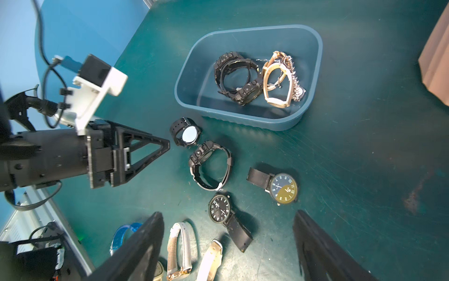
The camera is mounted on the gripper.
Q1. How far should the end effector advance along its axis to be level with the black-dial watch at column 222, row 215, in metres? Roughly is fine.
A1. approx. 0.11 m

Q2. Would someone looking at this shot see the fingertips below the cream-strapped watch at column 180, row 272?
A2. no

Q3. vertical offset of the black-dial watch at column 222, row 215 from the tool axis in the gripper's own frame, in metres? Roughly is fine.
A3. 0.13 m down

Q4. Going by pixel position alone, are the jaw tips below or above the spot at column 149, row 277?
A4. above

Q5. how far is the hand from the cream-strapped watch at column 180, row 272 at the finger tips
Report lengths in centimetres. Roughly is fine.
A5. approx. 20 cm

